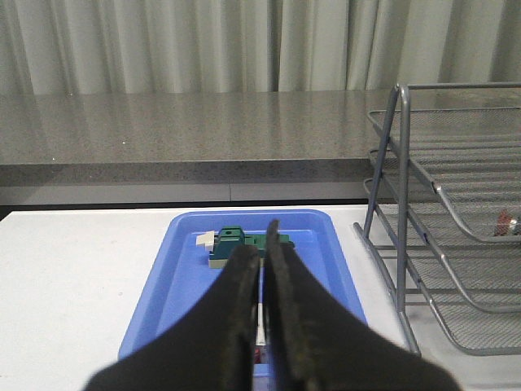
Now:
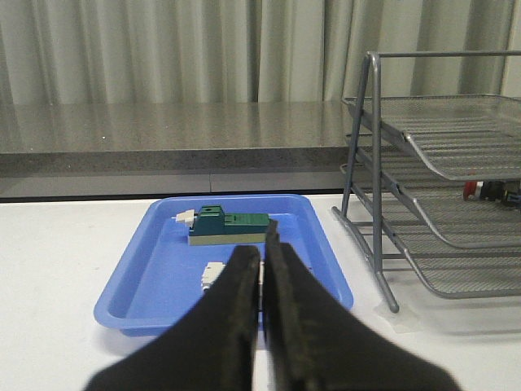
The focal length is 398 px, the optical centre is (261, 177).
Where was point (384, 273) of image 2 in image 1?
[407, 309]
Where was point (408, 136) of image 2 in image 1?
[438, 187]
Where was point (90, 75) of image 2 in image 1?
[109, 64]
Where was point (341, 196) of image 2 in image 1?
[363, 211]
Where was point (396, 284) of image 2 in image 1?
[418, 322]
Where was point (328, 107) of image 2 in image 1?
[351, 98]
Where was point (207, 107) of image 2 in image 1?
[227, 100]
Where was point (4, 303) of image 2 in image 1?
[33, 334]
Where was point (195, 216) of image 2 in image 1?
[215, 238]
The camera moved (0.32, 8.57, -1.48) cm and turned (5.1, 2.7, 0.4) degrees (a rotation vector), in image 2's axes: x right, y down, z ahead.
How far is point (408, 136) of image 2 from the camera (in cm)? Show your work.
In image 1: (438, 187)
Lens distortion: small
Without the rotation = (438, 187) rotated by (-5.1, -2.7, -0.4) degrees = (417, 221)
Shift in y = 221 - 136 = 85 px
Pixels from centre = 221 - 177 = 44 px
Depth = (focal length * move down - pixels from centre * move ahead) / shift = (398 * 8.57 - 44 * (-1.48)) / 85 = (3410.86 - (-65.12)) / 85 = 3475.98 / 85 = 40.9 cm
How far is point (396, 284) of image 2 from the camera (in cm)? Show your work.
In image 1: (418, 322)
Lens distortion: small
Without the rotation = (418, 322) rotated by (-5.1, -2.7, -0.4) degrees = (403, 360)
Shift in y = 360 - 284 = 76 px
Pixels from centre = 360 - 177 = 183 px
Depth = (focal length * move down - pixels from centre * move ahead) / shift = (398 * 8.57 - 183 * (-1.48)) / 76 = (3410.86 - (-270.84)) / 76 = 3681.7 / 76 = 48.4 cm
